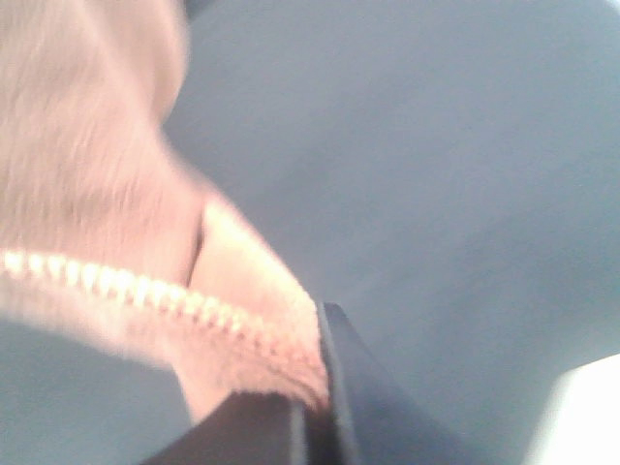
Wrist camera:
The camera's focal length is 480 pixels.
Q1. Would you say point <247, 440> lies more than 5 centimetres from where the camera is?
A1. yes

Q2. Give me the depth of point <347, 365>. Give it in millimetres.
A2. Maybe 88 millimetres.

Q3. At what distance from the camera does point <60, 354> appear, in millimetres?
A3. I'd say 446 millimetres.

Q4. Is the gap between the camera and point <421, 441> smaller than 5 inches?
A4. yes

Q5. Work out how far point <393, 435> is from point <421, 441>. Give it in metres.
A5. Roughly 0.004 metres.

